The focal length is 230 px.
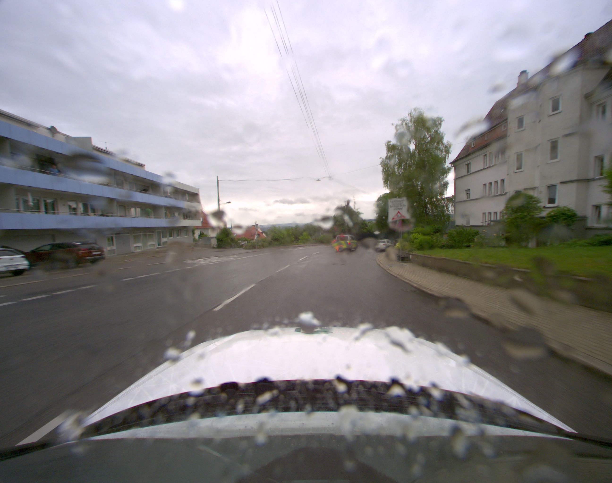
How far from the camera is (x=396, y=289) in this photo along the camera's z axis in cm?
711

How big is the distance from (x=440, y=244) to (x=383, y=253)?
1011 cm

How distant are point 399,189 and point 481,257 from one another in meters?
23.4

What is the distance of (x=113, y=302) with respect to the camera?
5803 mm

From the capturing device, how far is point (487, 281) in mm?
6634

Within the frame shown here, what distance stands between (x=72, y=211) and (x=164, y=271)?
15920 mm

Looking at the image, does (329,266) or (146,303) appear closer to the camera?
(146,303)

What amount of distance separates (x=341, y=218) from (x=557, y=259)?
44229 millimetres

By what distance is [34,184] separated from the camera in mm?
15276

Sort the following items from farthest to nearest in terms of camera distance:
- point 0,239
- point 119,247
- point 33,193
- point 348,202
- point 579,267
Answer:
point 348,202, point 119,247, point 33,193, point 0,239, point 579,267

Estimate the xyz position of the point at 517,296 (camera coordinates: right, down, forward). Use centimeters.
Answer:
(466, 125, 514)

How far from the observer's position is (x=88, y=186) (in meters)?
19.2

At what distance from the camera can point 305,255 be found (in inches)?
869

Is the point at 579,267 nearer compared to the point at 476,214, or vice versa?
the point at 579,267

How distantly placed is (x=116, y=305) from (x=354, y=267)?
10.3 metres

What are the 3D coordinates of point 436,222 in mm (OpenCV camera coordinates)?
(16475, -2225, 29837)

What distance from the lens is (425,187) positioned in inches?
1319

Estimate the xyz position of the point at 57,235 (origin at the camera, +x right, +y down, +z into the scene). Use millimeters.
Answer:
(-19871, -373, 18005)

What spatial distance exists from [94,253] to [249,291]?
13995 mm

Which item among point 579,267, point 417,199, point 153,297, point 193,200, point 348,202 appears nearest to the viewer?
point 579,267

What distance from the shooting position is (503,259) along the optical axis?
6.76 metres

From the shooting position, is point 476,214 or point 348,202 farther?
point 348,202

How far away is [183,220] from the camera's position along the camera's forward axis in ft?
112
